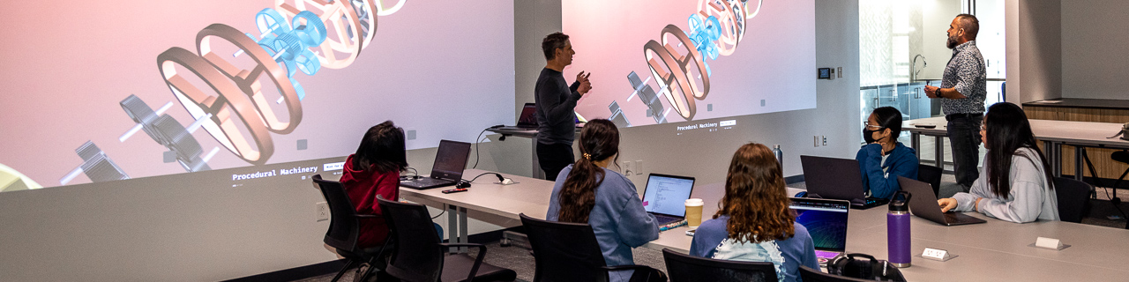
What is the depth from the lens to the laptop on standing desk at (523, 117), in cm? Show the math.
Edges: (499, 126), (538, 126)
Actual size parallel to the image plane ~ 24.8 cm
Apparent size = 538 - 499 = 39 px
Focal length ~ 820 px
Distance = focal length * actual size / apparent size = 820 * 24.8 / 39 = 521.4 cm
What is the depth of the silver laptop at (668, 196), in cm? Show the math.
Edges: (641, 196), (690, 196)
Actual size parallel to the image plane ~ 19.9 cm
Apparent size = 690 - 641 = 49 px
Distance = focal length * actual size / apparent size = 820 * 19.9 / 49 = 333.0 cm
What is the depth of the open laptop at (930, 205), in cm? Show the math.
Edges: (900, 176), (974, 224)
Actual size parallel to the image plane ~ 32.5 cm
Apparent size = sqrt((974 - 900)**2 + (224 - 176)**2) = 88 px
Distance = focal length * actual size / apparent size = 820 * 32.5 / 88 = 302.8 cm
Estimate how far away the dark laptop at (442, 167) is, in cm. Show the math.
Edges: (400, 185), (471, 143)
Actual size parallel to the image plane ~ 44.3 cm
Apparent size = sqrt((471 - 400)**2 + (185 - 143)**2) = 82 px
Distance = focal length * actual size / apparent size = 820 * 44.3 / 82 = 443.0 cm
